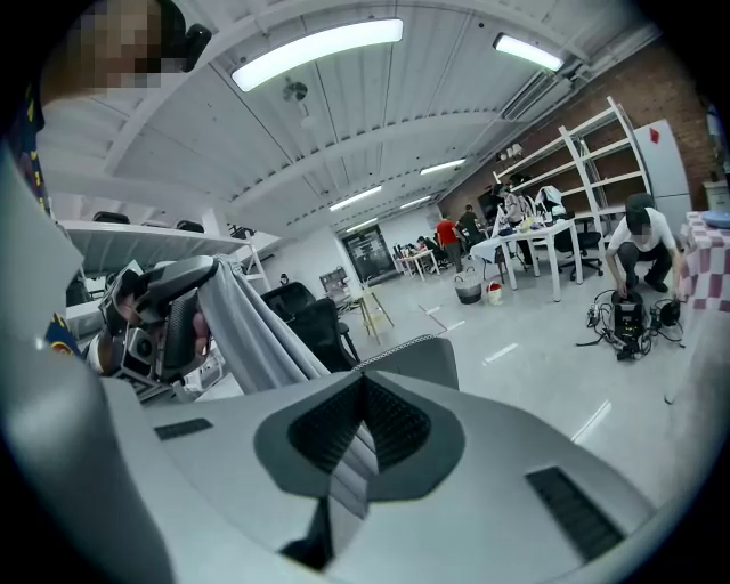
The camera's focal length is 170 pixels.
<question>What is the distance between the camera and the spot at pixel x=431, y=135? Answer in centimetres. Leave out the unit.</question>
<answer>256.6</answer>
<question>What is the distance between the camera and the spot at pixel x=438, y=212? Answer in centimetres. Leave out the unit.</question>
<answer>526.8</answer>
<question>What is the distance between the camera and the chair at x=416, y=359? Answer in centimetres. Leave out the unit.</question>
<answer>49.5</answer>
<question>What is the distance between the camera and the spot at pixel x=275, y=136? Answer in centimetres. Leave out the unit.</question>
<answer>154.0</answer>
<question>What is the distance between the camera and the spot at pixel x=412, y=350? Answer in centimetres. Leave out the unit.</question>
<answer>48.1</answer>
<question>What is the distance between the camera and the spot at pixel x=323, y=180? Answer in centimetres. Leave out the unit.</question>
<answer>304.8</answer>
